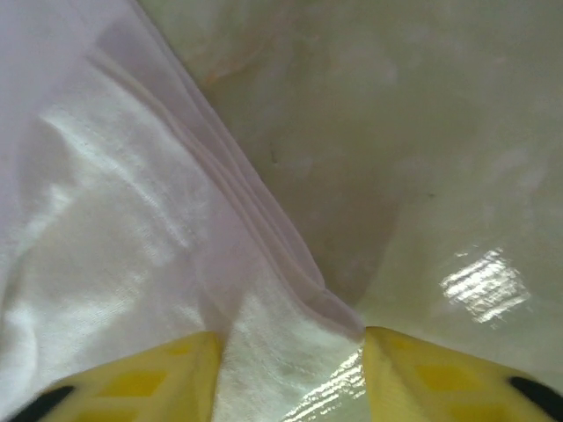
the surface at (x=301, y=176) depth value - 101 millimeters
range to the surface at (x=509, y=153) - 89 millimeters
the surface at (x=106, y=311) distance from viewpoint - 116 millimeters
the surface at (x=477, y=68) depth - 88 millimeters
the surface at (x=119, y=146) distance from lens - 106 millimeters
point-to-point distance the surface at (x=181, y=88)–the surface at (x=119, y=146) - 27 millimeters
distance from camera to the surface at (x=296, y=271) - 101 millimeters
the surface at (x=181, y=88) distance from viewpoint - 102 millimeters
